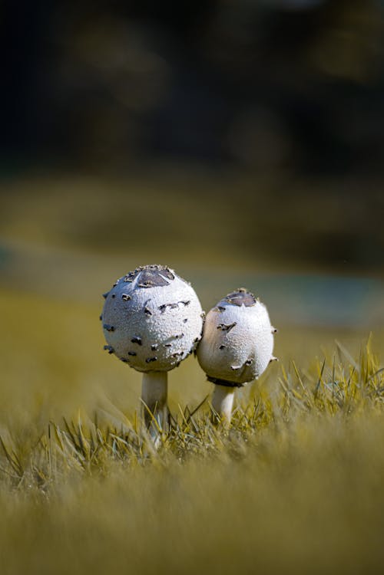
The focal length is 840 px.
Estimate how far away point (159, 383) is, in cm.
51.4
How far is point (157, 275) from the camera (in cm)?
49.2
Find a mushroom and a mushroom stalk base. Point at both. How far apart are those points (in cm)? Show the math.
Mushroom: at (152, 330), depth ≈ 48.0 cm
Mushroom stalk base: at (155, 400), depth ≈ 51.4 cm
Difference across the image ≈ 4.5 cm
Depth difference = 51.4 - 48.0 = 3.4 cm
Straight-line distance = √(difference across the image² + depth difference²) = √(4.5² + 3.4²) = 5.6 cm
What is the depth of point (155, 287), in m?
0.486
